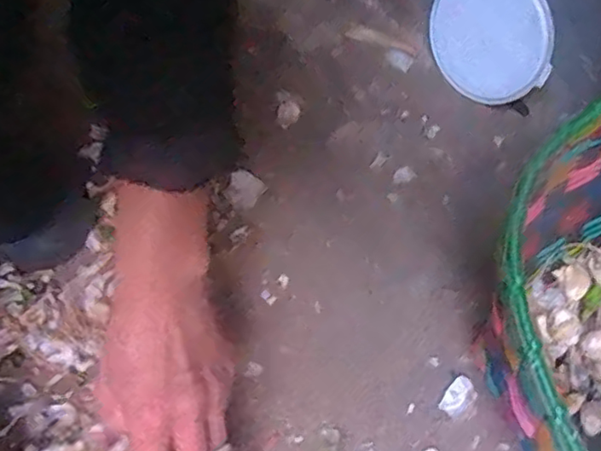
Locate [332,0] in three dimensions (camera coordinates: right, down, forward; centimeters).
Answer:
(3.5, -23.8, 63.0)

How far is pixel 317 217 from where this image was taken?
55.4 centimetres

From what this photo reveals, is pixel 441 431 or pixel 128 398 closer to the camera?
pixel 128 398

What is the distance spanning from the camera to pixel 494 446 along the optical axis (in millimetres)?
460

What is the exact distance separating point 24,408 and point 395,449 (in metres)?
0.29

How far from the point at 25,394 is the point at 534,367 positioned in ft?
1.35

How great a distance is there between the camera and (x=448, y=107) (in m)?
0.58

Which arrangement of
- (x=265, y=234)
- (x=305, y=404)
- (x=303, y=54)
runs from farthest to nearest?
(x=303, y=54) → (x=265, y=234) → (x=305, y=404)

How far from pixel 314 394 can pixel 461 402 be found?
11.8 cm

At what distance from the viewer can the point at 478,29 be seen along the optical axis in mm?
531

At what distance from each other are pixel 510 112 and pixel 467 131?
0.05 meters

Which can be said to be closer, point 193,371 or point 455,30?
point 193,371

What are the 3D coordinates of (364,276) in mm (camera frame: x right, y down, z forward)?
(58, 45, 530)

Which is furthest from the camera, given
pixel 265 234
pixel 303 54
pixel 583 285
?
pixel 303 54

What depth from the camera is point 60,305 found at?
0.54 meters

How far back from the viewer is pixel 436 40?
574mm

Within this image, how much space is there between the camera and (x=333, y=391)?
1.627ft

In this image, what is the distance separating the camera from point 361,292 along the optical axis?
524 mm

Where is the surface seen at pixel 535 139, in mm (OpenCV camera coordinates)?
(226, -82, 545)

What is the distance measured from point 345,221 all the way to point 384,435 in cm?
18.6

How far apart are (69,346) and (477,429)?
327mm

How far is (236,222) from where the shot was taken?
548mm

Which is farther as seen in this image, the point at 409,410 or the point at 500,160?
the point at 500,160
